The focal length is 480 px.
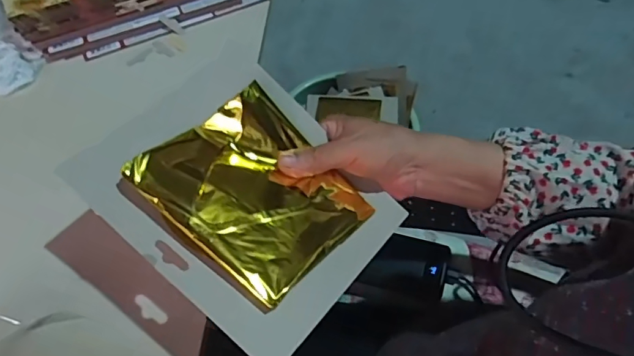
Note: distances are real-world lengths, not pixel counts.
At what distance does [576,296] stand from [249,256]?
19.5 cm

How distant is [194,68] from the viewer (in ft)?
1.441

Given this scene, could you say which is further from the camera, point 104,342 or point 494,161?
point 494,161

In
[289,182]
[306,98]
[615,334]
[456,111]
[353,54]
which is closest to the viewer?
[615,334]

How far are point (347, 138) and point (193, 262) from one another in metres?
0.141

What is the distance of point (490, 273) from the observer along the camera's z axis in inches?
24.77

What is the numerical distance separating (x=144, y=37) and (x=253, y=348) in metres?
0.332

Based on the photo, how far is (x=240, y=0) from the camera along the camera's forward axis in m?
0.493

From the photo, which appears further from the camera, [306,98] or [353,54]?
[353,54]

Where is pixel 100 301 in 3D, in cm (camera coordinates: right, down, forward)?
(-15.9, 9.1, 35.2)

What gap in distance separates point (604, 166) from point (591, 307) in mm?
176

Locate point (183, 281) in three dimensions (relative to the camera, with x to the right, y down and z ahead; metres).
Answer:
(-0.083, 0.064, 0.297)

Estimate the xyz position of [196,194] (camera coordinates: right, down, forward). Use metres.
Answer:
(-0.079, 0.011, 0.316)

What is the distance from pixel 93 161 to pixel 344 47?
58.51 inches

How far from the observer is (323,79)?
1114 millimetres

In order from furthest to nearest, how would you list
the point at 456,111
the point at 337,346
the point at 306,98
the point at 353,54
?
1. the point at 353,54
2. the point at 456,111
3. the point at 306,98
4. the point at 337,346

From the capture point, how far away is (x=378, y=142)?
14.17 inches

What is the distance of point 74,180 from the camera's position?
0.316m

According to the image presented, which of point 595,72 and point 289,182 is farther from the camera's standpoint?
point 595,72

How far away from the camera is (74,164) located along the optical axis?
32.3 cm

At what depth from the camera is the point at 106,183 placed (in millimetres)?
320

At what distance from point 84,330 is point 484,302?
474 millimetres

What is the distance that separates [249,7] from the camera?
492mm
